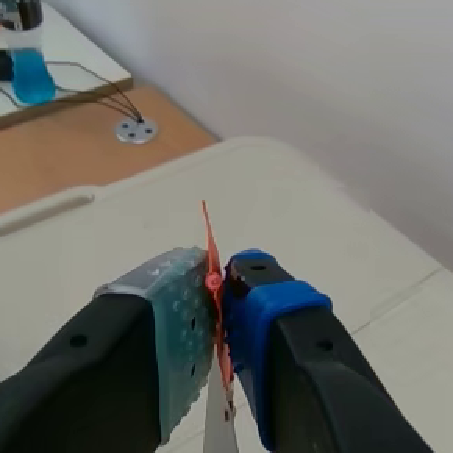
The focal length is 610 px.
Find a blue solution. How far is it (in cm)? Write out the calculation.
Position in the image: (32, 78)
Edge pixels: (32, 49), (35, 104)
Span in the image = √((35 − 32)² + (104 − 49)²) = 55 px
Real span ≈ 9.0 cm
Depth = focal length × real span / span in the image = 610 × 9.0 / 55 = 99.8 cm
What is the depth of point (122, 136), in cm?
102.1
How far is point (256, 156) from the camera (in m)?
0.663
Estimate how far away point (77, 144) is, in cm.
99.8
